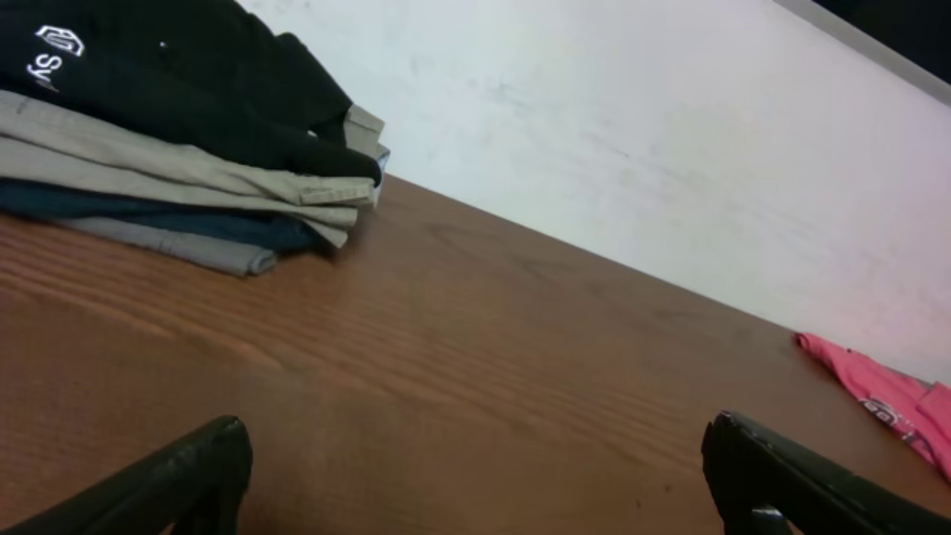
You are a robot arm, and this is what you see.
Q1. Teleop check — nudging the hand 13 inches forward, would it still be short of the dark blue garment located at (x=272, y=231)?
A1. nope

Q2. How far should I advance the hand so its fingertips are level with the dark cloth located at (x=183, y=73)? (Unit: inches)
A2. The approach-axis offset between the TCP and the dark cloth located at (x=183, y=73) is 11.2 inches.

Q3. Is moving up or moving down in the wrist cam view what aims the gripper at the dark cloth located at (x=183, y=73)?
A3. In this camera frame, the fingers aim at the dark cloth located at (x=183, y=73) once they move up.

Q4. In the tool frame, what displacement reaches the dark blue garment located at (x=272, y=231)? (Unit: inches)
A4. Using the gripper's own axes, the move from the fingertips to the dark blue garment located at (x=272, y=231) is 5.9 inches left, 2.2 inches down and 9.9 inches forward.

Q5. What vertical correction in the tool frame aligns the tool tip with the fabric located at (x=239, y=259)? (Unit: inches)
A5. The gripper's vertical error to the fabric located at (x=239, y=259), expressed in its own frame, is 2.8 inches down.

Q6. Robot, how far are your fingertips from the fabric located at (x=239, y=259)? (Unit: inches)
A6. Straight-line range from the fingertips to the fabric located at (x=239, y=259): 11.7 inches.

